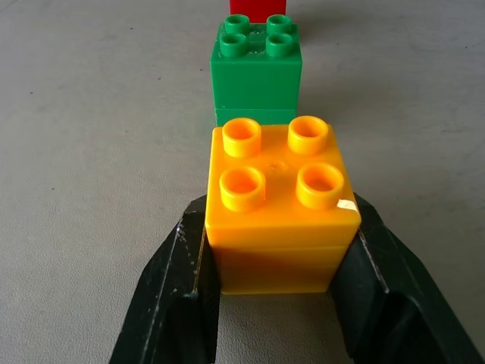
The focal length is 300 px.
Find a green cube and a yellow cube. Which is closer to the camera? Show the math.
Green cube: pixel (255, 73), depth: about 10.4 cm
Yellow cube: pixel (280, 209), depth: about 6.5 cm
Comparison: 6.5 < 10.4
Closer: yellow cube
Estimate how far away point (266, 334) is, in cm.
7.7
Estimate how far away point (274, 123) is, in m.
0.120
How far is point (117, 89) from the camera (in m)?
0.161
